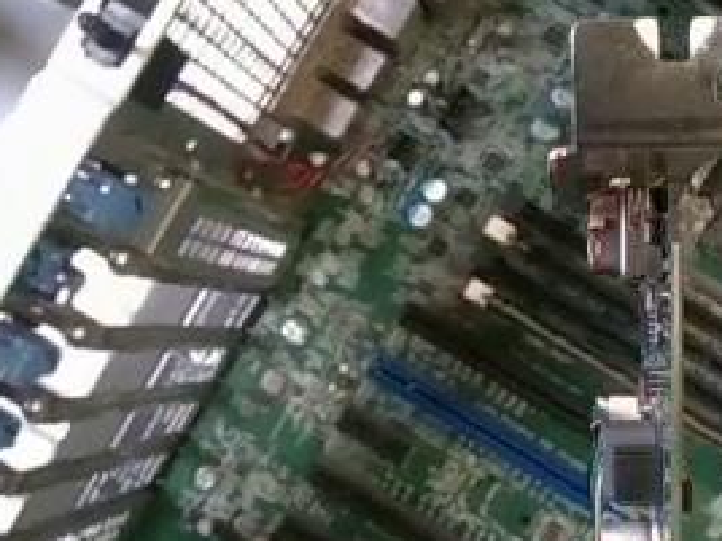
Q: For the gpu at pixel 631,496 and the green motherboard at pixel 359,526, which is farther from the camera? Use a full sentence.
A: Of the pair the gpu at pixel 631,496 and the green motherboard at pixel 359,526, the one farther out is the green motherboard.
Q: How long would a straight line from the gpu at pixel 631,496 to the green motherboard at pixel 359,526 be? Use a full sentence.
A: The distance of the gpu at pixel 631,496 from the green motherboard at pixel 359,526 is about 22.5 cm.
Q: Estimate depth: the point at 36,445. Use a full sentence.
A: The distance between the lens and the point at 36,445 is 26.7 cm.
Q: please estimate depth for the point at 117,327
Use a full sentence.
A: From the viewpoint of this photo, the point at 117,327 is 27.1 cm away.
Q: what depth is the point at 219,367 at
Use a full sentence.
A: The camera is separated from the point at 219,367 by 36.4 cm.
